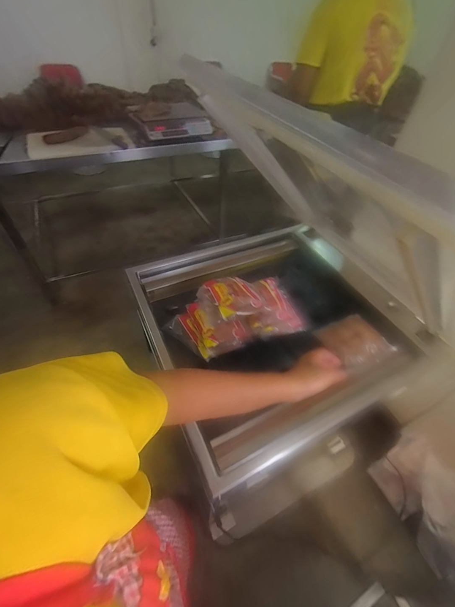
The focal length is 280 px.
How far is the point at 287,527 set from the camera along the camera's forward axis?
113.9 cm

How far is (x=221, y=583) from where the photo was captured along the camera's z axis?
105.5 cm

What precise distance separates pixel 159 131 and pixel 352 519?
190.8 cm

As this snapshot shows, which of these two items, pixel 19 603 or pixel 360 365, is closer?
pixel 19 603

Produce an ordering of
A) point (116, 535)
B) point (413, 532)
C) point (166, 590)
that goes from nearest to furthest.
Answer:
1. point (116, 535)
2. point (166, 590)
3. point (413, 532)

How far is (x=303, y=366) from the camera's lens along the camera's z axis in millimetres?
430

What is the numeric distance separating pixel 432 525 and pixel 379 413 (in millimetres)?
382

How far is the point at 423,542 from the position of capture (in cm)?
107.5

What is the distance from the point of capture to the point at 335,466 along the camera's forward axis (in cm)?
120.9

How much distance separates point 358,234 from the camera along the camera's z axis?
0.851 metres

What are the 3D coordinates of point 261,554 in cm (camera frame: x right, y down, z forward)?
(13.2, 97.7, 109.4)

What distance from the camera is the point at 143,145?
130.9 centimetres

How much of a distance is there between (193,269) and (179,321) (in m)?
0.208

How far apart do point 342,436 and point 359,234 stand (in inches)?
35.46

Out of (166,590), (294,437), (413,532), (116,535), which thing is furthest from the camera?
(413,532)

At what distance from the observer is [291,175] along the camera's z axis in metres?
0.792

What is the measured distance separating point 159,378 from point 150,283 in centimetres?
44.3

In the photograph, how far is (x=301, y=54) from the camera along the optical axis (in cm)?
128.1

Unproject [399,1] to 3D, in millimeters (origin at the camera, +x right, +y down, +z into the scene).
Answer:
(752, -1321, 1178)

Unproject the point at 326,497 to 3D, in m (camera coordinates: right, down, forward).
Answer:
(0.408, 0.804, 1.157)

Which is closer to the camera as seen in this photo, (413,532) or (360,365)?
(360,365)

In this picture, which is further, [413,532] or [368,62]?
[368,62]

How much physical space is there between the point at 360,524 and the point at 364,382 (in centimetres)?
85.6
